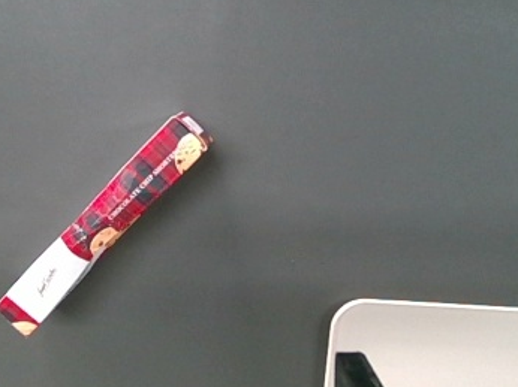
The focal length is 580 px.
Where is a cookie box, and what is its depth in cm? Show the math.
Position in the image: (113, 218)
Opposite edges: (9, 321), (198, 123)
Size in pixels = sqrt((198 - 9)^2 + (321 - 123)^2) = 274 px
Real size ≈ 23.9 cm
Depth = focal length * real size / size in pixels = 580 * 23.9 / 274 = 50.6 cm
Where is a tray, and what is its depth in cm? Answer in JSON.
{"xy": [499, 378], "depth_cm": 59.8}
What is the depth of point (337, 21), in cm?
54.4
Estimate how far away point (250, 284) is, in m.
0.587
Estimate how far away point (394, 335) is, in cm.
59.1
